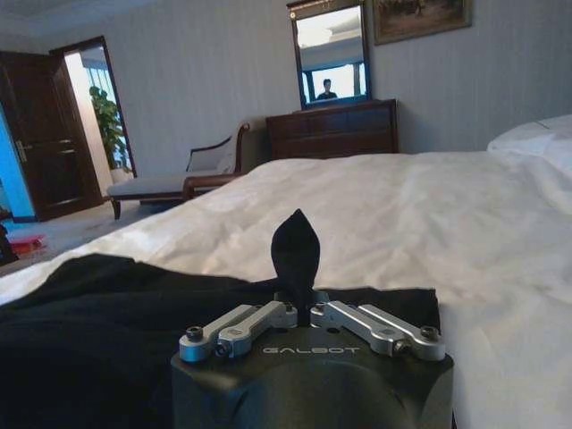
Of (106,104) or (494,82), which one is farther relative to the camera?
(106,104)

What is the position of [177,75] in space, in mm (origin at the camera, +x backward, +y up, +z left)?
(-3952, 1609, 1188)

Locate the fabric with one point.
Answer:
(295,246)

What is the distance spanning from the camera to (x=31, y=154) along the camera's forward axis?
4.17m

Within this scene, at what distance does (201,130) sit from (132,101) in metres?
1.00

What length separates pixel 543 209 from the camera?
597 millimetres

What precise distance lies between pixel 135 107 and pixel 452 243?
176.42 inches

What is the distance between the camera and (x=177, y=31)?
3801 mm

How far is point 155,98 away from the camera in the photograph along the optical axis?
4.14m

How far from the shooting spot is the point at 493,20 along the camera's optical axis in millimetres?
2845

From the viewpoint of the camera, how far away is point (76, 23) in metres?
4.21

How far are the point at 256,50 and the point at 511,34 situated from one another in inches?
89.43

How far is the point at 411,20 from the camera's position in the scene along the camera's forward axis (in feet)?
9.94

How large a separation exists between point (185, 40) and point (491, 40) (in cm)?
297.4

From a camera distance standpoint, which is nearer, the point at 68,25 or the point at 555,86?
the point at 555,86

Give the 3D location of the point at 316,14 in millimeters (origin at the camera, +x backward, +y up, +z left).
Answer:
(-3234, 1886, -323)

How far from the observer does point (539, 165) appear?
869 mm

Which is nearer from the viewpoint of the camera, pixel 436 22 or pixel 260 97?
pixel 436 22
